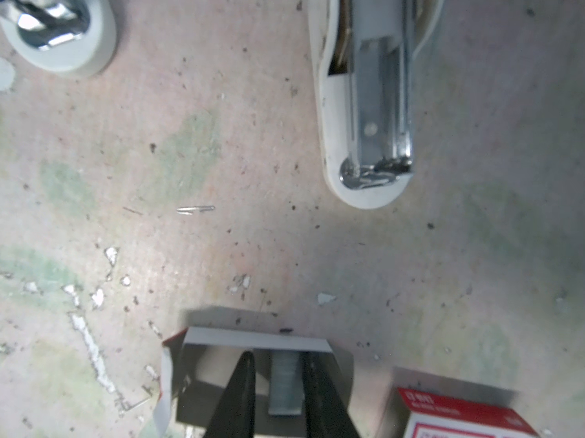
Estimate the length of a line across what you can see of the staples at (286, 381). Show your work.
Real span ≈ 2.2 cm
Edge pixels: (285, 416), (287, 350)
Span in the image = sqrt((287 - 285)^2 + (416 - 350)^2) = 66 px
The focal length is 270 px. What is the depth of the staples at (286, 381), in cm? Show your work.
Distance = focal length * real span / span in the image = 270 * 2.2 / 66 = 9.0 cm
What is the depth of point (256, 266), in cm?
9.5
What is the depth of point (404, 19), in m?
0.067
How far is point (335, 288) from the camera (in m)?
0.097
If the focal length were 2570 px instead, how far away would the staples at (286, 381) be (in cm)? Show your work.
Distance = focal length * real span / span in the image = 2570 * 2.2 / 66 = 85.7 cm
